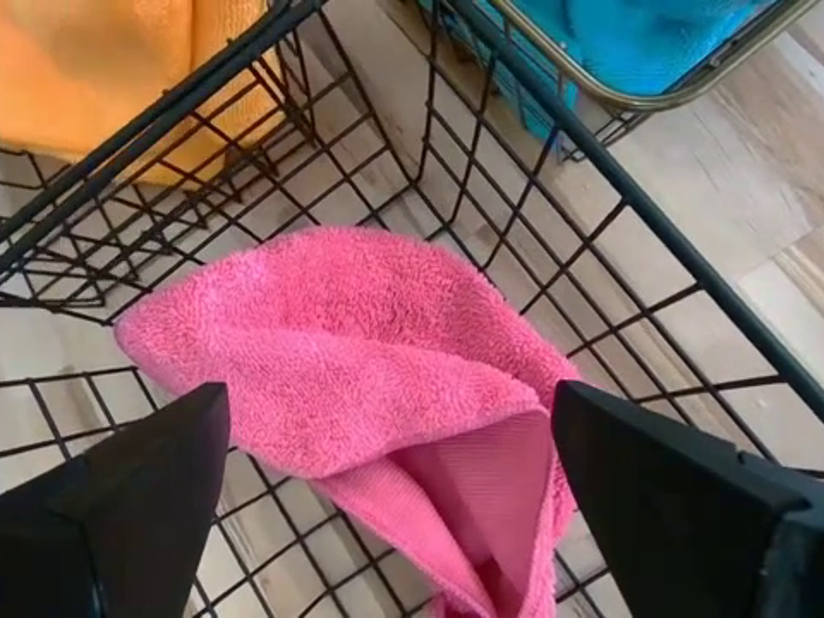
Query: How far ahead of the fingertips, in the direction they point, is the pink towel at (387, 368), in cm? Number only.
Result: 10.3
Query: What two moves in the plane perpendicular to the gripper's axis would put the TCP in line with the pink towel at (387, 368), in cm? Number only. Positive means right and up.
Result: (0.8, -4.3)
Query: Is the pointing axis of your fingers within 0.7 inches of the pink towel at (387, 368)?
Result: No
